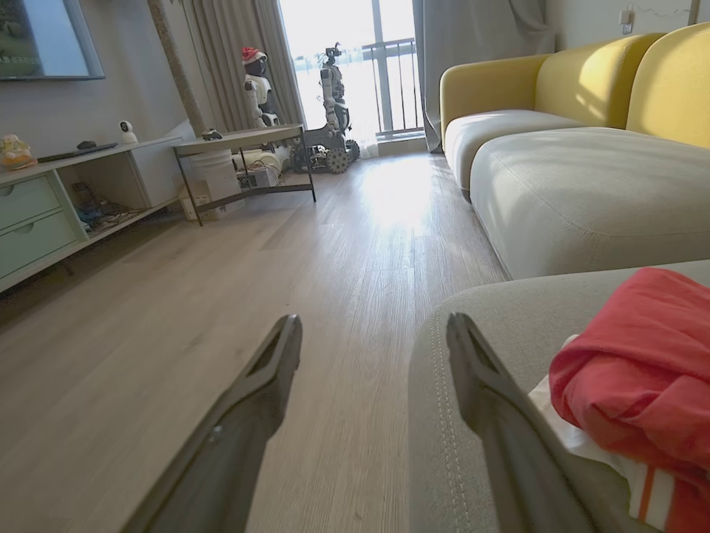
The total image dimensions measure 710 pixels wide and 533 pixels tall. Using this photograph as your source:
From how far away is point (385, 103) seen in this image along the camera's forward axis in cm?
363.6

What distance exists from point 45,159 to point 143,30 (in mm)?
1440

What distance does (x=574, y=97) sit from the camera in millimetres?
1731

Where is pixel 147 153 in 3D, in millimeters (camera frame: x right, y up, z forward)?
(-1133, 617, 2043)

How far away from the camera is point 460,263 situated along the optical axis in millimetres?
1256

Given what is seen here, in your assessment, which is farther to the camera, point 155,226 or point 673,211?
point 155,226

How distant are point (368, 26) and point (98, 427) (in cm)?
372.7

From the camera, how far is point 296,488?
2.051ft

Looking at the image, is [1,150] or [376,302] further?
[1,150]

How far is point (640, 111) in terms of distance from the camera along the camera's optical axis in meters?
1.23

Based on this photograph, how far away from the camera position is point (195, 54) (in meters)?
3.17

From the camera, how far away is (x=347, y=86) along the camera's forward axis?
3.45m

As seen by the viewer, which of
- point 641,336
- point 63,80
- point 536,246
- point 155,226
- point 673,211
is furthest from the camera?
point 155,226

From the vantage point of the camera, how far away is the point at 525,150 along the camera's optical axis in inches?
43.40

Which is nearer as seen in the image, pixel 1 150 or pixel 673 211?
pixel 673 211

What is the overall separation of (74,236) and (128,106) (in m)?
1.22

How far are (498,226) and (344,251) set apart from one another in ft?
2.25

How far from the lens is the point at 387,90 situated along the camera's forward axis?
3589 mm

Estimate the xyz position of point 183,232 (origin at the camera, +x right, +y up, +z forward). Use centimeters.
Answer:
(-99.1, 19.4, 217.3)

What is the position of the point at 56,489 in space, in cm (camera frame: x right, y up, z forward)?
(-56.4, -42.2, 69.7)

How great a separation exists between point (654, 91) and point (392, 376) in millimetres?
1276

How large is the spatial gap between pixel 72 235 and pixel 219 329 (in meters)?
1.01

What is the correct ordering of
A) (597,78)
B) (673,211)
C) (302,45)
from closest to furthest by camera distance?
(673,211), (597,78), (302,45)
